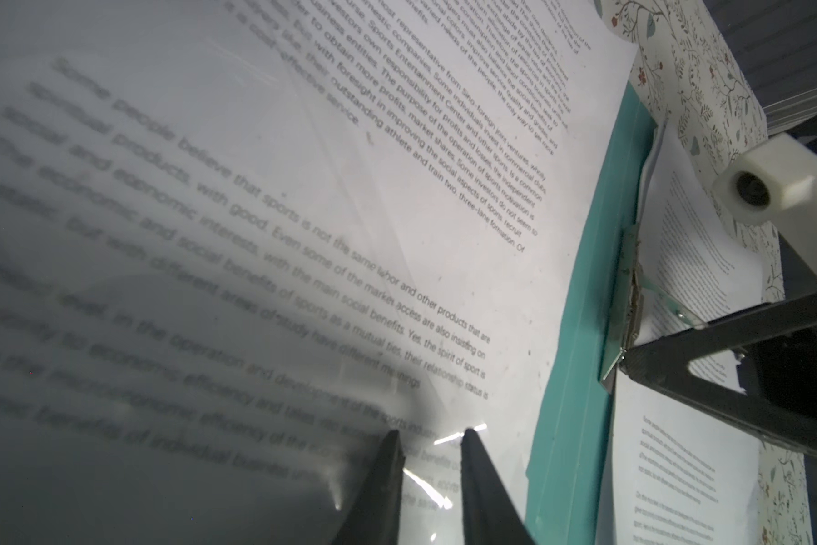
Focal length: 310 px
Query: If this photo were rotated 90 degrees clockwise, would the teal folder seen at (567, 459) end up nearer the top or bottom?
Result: bottom
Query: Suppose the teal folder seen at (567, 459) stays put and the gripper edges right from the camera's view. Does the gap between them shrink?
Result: yes
